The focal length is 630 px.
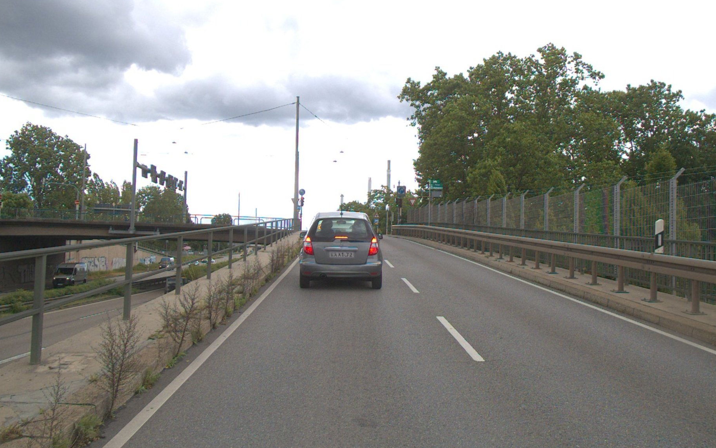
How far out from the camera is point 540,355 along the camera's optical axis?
286 inches

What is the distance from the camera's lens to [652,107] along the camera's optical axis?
64.4 meters

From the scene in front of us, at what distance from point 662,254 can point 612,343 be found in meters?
4.96

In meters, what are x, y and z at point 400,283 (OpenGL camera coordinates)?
(1.01, -1.33, -14.95)

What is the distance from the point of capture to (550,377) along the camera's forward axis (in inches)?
247

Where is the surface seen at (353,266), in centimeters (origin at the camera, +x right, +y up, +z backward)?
(-10, -82, -1286)

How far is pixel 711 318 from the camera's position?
924 centimetres

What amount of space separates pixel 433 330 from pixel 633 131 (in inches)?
2497

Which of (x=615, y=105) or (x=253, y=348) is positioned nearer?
(x=253, y=348)

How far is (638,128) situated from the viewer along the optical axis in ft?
210

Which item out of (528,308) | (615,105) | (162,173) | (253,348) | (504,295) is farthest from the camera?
(162,173)

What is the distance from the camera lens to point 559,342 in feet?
26.6

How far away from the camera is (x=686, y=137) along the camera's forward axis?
6299 cm

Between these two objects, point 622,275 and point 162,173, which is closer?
point 622,275

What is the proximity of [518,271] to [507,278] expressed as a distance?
96cm

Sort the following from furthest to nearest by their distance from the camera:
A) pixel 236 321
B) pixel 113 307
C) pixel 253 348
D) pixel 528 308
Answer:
pixel 113 307, pixel 528 308, pixel 236 321, pixel 253 348

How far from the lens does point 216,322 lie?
848cm

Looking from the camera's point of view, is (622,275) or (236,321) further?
(622,275)

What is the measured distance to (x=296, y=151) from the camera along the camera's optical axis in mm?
58149

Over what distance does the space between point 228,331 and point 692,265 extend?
702cm

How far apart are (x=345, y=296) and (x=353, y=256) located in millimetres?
1006

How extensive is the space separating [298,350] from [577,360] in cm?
314

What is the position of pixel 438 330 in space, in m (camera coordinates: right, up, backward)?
(1.11, -1.39, -8.68)
